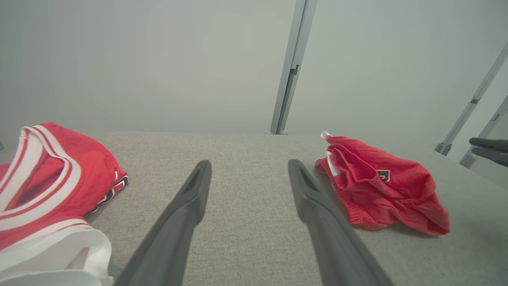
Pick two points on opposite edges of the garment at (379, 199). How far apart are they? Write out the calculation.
Actual size ≈ 9.7 cm
Edges: (371, 229), (393, 155)
Size in the image = √((393 - 371)² + (229 - 155)²) = 77 px
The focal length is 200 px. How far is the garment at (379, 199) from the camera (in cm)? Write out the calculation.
Distance = focal length · actual size / size in the image = 200 · 9.7 / 77 = 25.2 cm
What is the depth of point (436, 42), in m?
0.76
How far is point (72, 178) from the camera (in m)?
0.20
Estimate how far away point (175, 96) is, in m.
0.65
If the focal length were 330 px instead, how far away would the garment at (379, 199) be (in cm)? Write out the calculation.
Distance = focal length · actual size / size in the image = 330 · 9.7 / 77 = 41.6 cm
